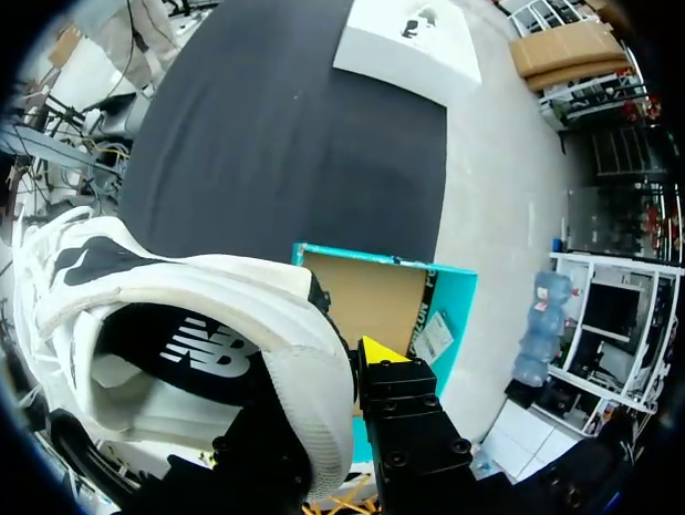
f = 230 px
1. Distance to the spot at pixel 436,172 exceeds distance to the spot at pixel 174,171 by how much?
133 mm
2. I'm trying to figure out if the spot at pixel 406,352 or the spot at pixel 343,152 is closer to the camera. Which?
The spot at pixel 343,152
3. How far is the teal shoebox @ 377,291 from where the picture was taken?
459 mm
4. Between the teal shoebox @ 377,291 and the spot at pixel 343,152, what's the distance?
283 mm
